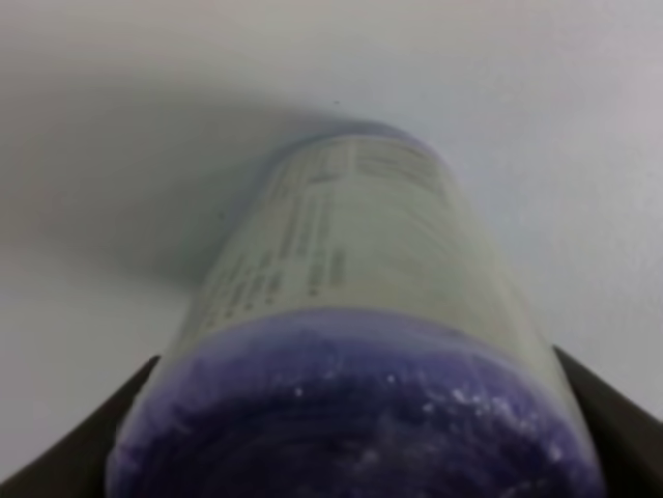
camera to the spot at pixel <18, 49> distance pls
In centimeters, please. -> Around 15.6cm.
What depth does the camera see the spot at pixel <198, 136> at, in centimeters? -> Roughly 16.6cm from the viewpoint.
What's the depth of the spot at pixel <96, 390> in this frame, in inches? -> Somewhere near 7.7in.
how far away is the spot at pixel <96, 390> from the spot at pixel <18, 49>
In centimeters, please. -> About 10.1cm apart.
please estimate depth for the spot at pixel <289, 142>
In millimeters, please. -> 167mm.
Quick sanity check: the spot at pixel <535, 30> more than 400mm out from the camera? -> No.
